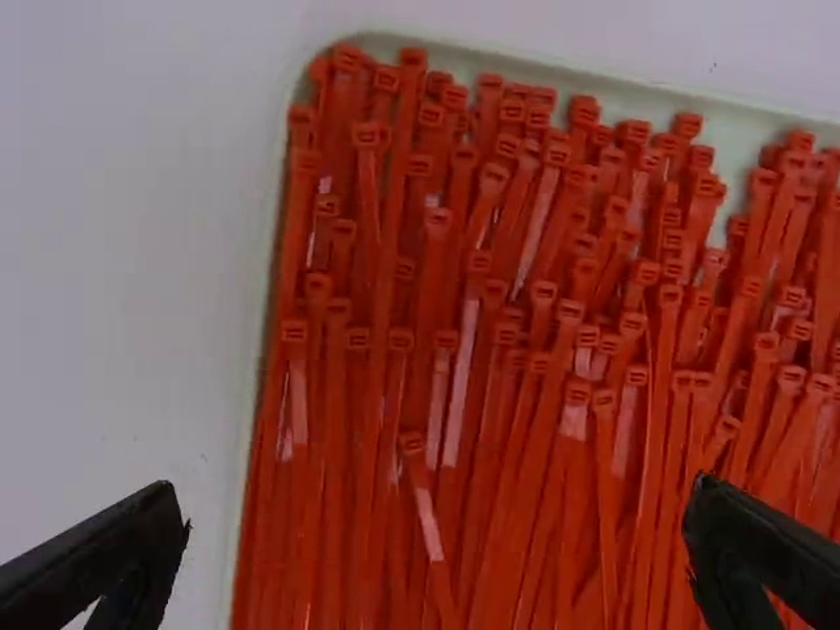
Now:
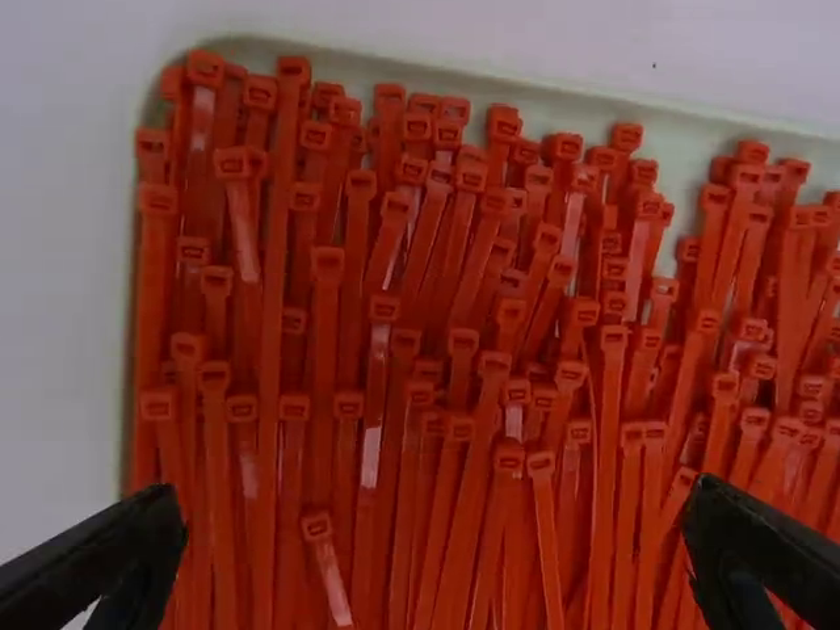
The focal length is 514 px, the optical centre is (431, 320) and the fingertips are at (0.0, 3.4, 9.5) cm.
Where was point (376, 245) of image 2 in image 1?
[475, 207]
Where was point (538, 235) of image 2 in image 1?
[609, 206]
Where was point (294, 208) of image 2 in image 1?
[410, 174]
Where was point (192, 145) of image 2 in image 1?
[331, 119]
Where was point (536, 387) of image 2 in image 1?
[603, 333]
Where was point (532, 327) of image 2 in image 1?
[600, 284]
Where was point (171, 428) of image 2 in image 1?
[302, 350]
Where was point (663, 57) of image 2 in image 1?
[723, 56]
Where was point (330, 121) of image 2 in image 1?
[442, 103]
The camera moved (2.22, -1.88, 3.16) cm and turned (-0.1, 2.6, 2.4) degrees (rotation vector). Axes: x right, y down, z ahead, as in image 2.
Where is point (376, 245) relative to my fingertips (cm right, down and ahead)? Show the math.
Same point in image 1: (475, 207)
Lens distortion: small
Corrected for the turn = (475, 207) rotated by (0.1, -2.6, -2.4) degrees = (447, 205)
Parallax in x = 447 - 376 = 71 px
Pixels from centre = 447 - 431 = 16 px
Depth = (focal length * move right - pixels from centre * move ahead) / parallax = (514 * 2.22 - 16 * 3.16) / 71 = (1141.08 - 50.56) / 71 = 1090.52 / 71 = 15.4 cm
Right of the camera = (x - centre x) * depth / focal length = (376 - 431) * 15.4 / 514 = -1.6 cm
Down from the camera = (y - centre y) * depth / focal length = (245 - 320) * 15.4 / 514 = -2.2 cm
From the fingertips = (right, down, depth) - fingertips = (-1.6, -2.2, 15.4) - (0.0, 3.4, 9.5) = (-1.6, -5.6, 5.9) cm
Between the fingers? no
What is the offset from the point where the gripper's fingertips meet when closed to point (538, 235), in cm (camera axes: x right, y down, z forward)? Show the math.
Same point in image 1: (609, 206)
Lens distortion: small
Corrected for the turn = (609, 206) rotated by (0.1, -2.6, -2.4) degrees = (578, 200)
Parallax in x = 578 - 538 = 40 px
Pixels from centre = 578 - 431 = 147 px
Depth = (focal length * move right - pixels from centre * move ahead) / parallax = (514 * 2.22 - 147 * 3.16) / 40 = (1141.08 - 464.52) / 40 = 676.56 / 40 = 16.9 cm
Right of the camera = (x - centre x) * depth / focal length = (538 - 431) * 16.9 / 514 = 3.5 cm
Down from the camera = (y - centre y) * depth / focal length = (235 - 320) * 16.9 / 514 = -2.8 cm
From the fingertips = (right, down, depth) - fingertips = (3.5, -2.8, 16.9) - (0.0, 3.4, 9.5) = (3.5, -6.2, 7.4) cm
Between the fingers? no
